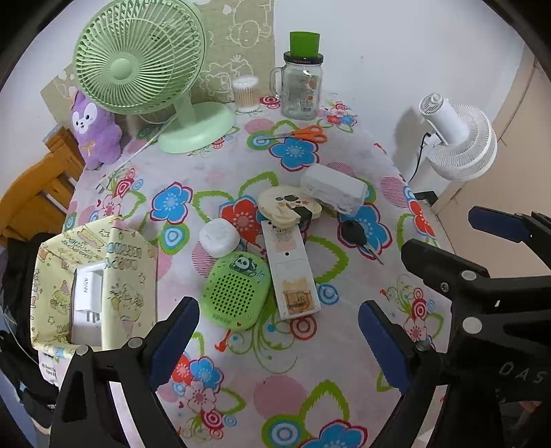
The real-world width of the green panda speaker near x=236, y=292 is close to 7 cm.
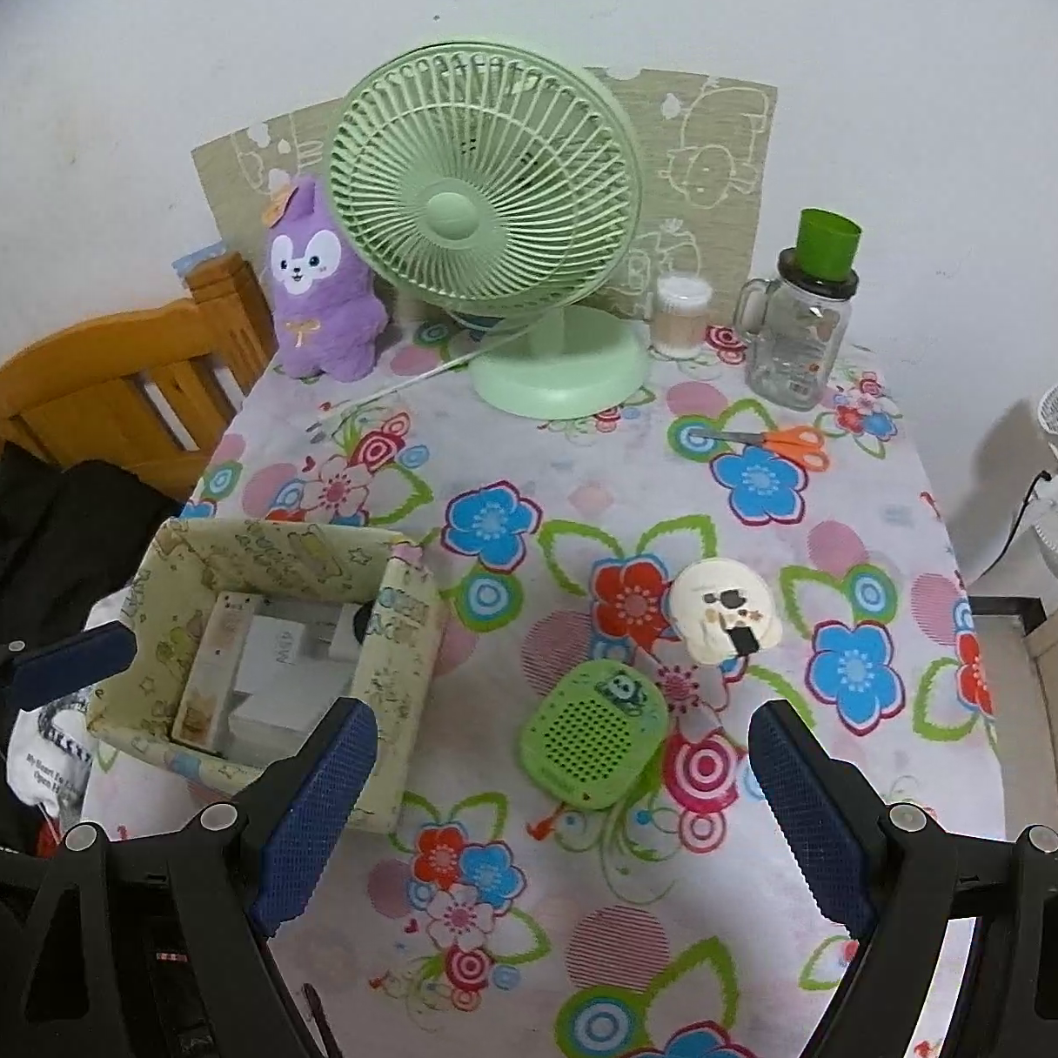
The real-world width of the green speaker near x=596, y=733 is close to 7 cm.
